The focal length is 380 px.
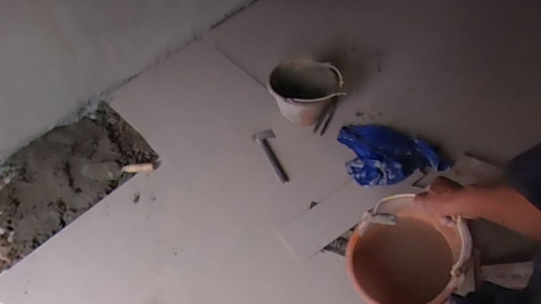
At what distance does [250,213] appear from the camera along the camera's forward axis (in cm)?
142.7

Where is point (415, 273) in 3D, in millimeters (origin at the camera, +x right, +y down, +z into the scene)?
(316, 266, 829)

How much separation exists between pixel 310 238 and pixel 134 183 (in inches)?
29.60

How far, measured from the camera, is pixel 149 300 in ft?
4.14

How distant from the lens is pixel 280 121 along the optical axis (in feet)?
5.53

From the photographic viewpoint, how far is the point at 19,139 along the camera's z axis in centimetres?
175.8

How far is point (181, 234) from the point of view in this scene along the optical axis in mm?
1386

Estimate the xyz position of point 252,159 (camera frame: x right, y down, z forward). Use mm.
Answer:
(-77, 31, 1576)

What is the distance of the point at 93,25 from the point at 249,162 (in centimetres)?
92.3

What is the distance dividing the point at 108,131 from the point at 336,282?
119.7cm

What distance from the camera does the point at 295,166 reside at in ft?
5.12

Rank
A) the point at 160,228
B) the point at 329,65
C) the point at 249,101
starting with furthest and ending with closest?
the point at 249,101 → the point at 329,65 → the point at 160,228

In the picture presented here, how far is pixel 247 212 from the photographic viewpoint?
56.29 inches

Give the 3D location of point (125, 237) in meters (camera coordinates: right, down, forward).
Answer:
(-0.534, 0.315, 1.397)

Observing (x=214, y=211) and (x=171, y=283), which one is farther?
(x=214, y=211)

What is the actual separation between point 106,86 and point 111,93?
4.3 centimetres

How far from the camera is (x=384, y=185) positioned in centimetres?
144.9

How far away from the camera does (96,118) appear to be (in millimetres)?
1854

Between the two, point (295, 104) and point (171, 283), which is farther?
point (295, 104)

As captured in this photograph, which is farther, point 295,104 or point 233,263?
point 295,104

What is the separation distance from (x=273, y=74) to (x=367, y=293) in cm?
113.0

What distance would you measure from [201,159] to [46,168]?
0.67 m

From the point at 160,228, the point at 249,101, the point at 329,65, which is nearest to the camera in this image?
the point at 160,228
